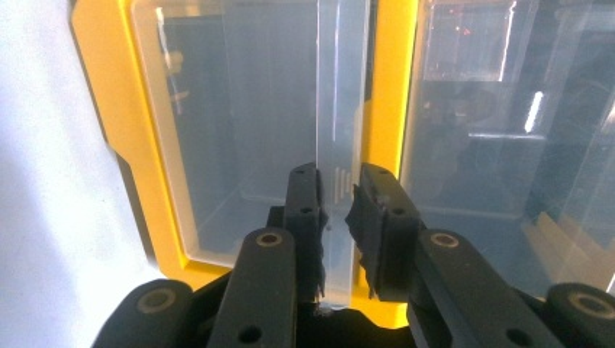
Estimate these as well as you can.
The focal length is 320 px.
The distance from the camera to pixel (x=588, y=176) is 6.4 in.
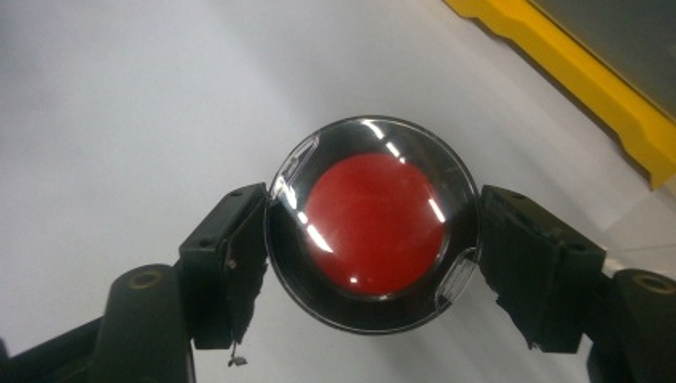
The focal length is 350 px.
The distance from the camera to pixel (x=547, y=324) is 2.7 in.
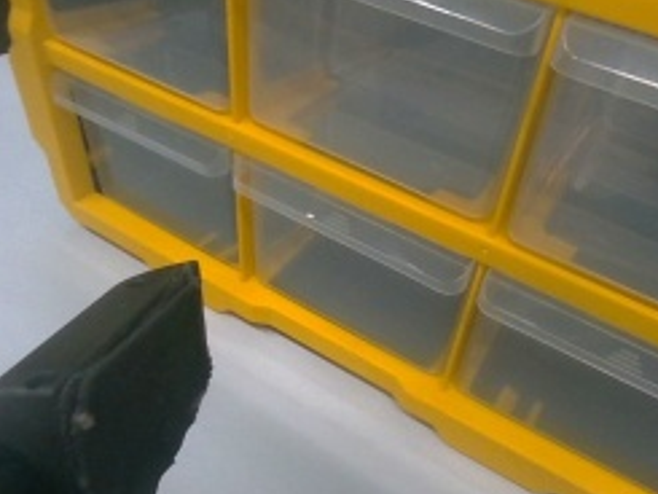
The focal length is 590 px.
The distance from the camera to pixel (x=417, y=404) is 10.8 in.
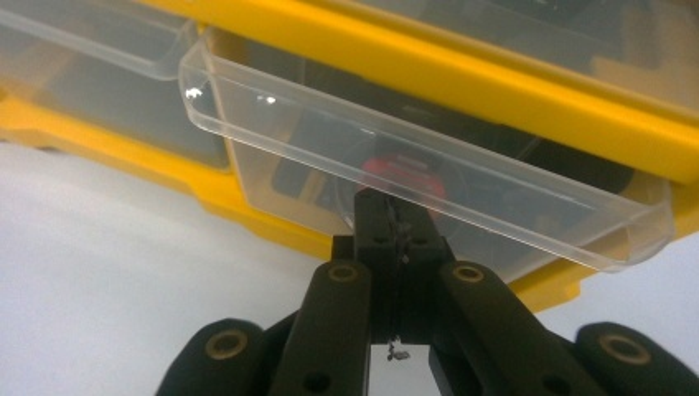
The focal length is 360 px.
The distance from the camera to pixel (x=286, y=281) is 6.6 in.
